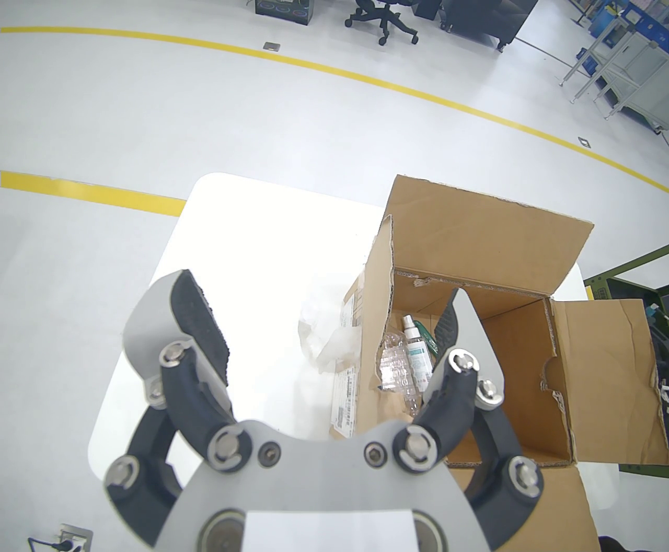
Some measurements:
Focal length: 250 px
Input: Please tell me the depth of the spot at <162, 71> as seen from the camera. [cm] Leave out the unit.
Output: 150.4
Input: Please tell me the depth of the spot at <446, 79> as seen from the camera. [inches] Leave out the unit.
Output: 80.4
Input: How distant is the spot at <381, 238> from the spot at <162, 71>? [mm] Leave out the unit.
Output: 2121
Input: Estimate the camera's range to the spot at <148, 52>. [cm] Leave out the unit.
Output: 155.2
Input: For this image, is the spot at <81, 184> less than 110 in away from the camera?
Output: yes
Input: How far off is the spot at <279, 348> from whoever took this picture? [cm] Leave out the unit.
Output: 43.9
